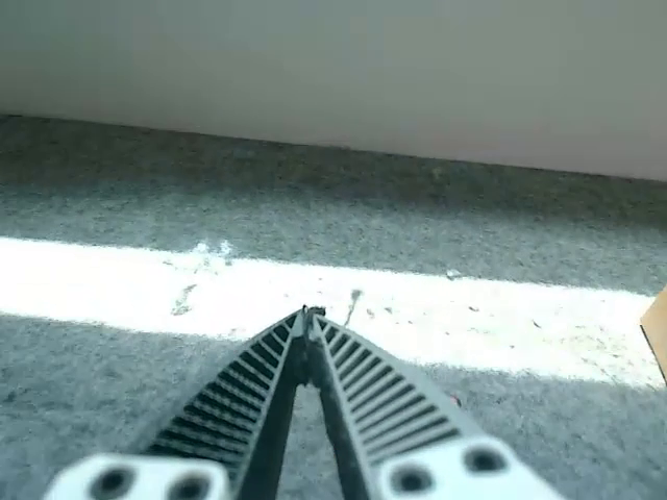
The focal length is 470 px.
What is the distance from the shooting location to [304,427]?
241 mm

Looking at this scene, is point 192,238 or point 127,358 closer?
point 127,358

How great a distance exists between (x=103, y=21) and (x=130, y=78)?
0.163ft

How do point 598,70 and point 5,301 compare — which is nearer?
point 5,301

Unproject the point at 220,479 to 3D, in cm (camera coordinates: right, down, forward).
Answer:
(-1.8, 3.6, 7.4)

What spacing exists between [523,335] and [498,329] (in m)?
0.02

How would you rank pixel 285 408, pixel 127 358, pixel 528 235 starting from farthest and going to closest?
pixel 528 235, pixel 127 358, pixel 285 408

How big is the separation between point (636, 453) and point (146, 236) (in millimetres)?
331

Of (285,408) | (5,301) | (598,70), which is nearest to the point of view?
(285,408)

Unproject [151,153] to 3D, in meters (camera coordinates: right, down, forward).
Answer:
(-0.163, -0.086, 0.423)

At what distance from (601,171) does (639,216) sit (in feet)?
0.23

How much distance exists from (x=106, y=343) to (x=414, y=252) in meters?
0.22

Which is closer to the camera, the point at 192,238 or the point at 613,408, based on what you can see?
the point at 613,408

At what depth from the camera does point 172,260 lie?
0.32 m

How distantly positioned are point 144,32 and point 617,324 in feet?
1.43

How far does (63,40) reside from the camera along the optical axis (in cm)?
40.7

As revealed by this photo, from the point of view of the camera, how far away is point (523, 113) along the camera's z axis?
450 mm

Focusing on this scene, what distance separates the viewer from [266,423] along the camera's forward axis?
0.10 meters

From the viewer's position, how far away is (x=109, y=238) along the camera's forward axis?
332 mm

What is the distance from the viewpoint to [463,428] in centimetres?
8.3

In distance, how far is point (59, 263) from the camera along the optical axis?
308 millimetres

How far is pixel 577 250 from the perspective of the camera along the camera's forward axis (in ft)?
1.27

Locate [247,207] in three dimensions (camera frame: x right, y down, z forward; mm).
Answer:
(-69, -34, 379)
